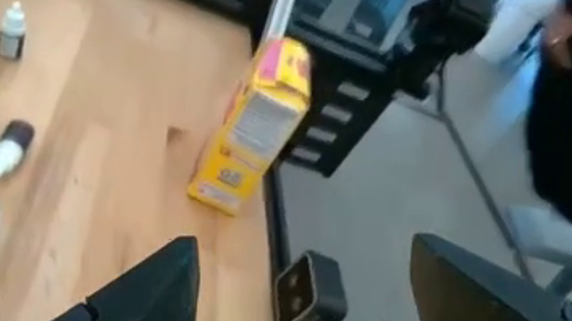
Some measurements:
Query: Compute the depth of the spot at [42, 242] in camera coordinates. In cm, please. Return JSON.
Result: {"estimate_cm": 32.4}
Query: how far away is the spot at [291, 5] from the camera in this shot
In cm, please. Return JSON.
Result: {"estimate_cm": 63.4}
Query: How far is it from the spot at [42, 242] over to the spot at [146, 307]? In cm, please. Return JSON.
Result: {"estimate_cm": 28.8}
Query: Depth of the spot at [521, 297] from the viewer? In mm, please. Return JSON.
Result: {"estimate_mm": 78}
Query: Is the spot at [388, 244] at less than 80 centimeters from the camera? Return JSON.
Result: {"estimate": false}
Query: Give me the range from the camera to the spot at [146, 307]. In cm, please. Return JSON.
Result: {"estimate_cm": 7.2}
